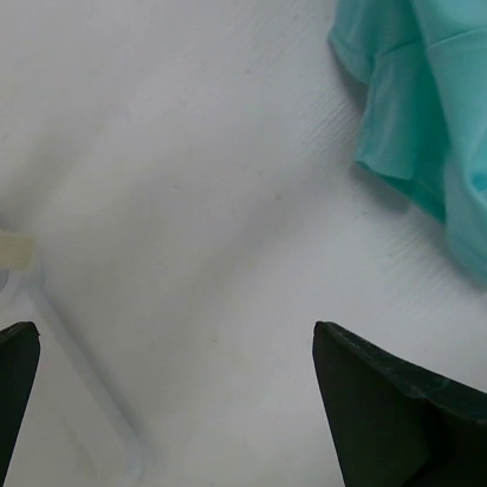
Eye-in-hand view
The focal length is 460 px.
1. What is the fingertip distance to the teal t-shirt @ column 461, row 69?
The fingertips are 15.7 centimetres from the teal t-shirt @ column 461, row 69.
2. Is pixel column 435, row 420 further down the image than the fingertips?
Yes.
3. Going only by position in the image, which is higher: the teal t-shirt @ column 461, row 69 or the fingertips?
In the image, the teal t-shirt @ column 461, row 69 appears higher than the fingertips.
